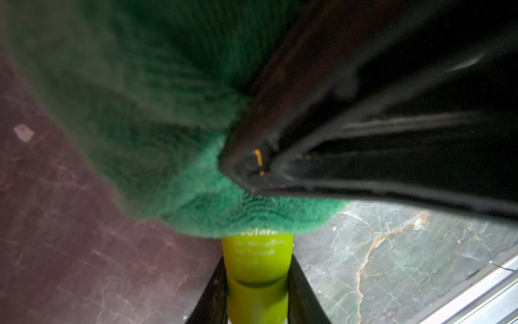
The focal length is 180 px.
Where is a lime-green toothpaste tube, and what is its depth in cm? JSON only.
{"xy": [258, 251], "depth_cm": 7.0}
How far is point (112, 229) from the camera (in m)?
0.090
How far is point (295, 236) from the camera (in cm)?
10.0
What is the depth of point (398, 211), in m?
0.103
